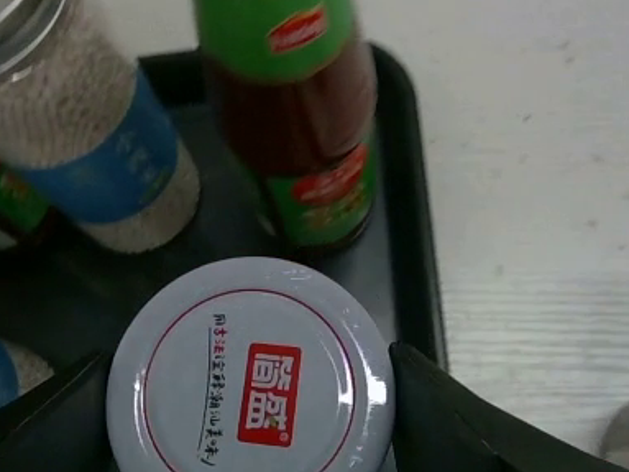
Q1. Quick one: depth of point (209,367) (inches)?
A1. 5.0

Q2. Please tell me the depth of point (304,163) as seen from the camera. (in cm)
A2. 19.8

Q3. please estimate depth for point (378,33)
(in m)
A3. 0.319

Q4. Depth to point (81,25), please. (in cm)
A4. 17.6

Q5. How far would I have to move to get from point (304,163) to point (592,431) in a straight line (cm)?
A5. 15.6

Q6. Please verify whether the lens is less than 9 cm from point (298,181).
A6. nope

